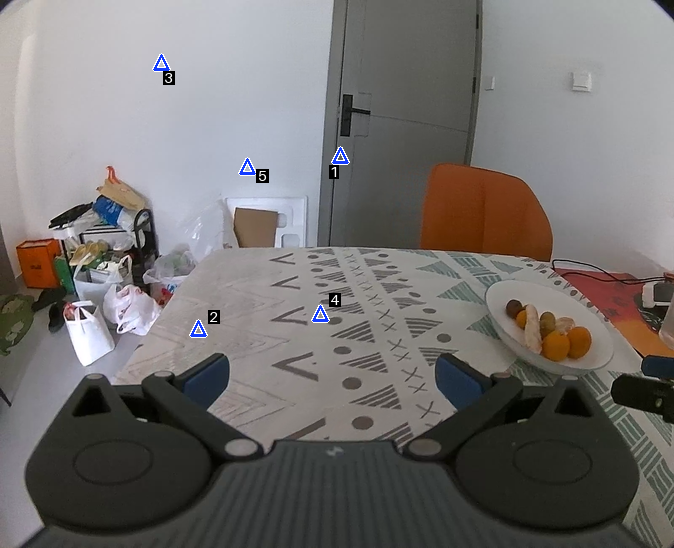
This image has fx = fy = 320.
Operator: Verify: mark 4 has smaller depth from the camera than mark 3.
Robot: yes
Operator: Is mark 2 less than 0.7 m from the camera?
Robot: yes
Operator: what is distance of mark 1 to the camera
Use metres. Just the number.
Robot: 1.58
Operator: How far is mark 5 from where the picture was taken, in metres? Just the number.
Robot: 1.56
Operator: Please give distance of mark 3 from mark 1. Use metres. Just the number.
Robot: 1.17
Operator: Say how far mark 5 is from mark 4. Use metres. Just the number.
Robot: 1.42
